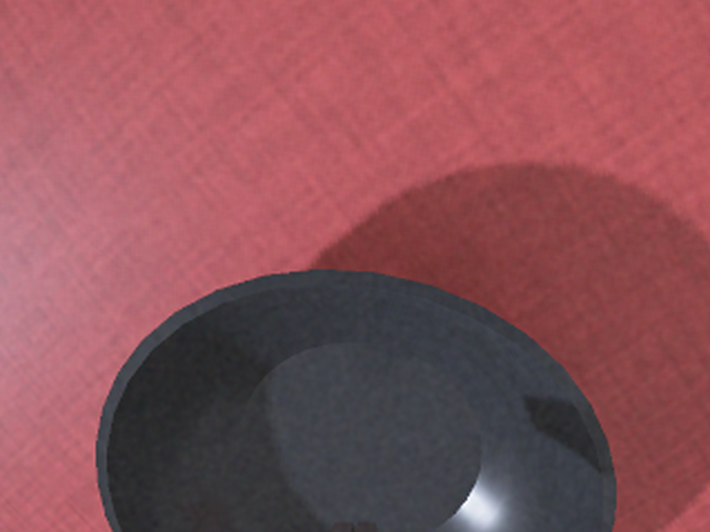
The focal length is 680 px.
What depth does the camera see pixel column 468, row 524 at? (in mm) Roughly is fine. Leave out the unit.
180
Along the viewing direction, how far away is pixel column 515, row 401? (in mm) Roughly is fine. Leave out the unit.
159
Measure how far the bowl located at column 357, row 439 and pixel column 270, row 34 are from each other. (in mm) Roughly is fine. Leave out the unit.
104
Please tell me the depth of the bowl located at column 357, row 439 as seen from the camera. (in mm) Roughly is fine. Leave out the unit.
178
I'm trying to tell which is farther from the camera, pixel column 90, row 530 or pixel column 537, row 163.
pixel column 90, row 530
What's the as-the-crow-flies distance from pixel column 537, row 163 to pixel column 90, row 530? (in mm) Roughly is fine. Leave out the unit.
180
